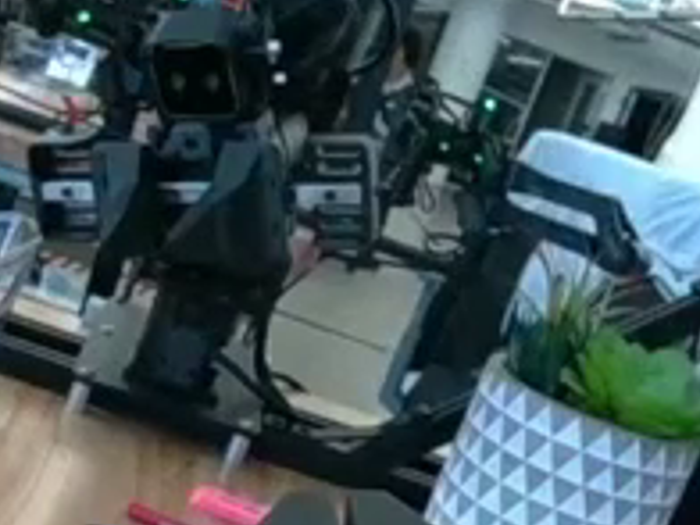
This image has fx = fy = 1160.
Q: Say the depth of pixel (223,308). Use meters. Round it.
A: ~0.75 m
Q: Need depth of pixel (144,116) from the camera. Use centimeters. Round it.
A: ~60 cm
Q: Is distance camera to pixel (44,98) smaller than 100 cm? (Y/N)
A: N
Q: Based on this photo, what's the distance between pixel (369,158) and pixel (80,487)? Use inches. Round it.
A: ~9 in
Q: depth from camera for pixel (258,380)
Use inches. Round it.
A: ~30 in
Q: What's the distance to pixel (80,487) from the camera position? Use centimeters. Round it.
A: ~61 cm
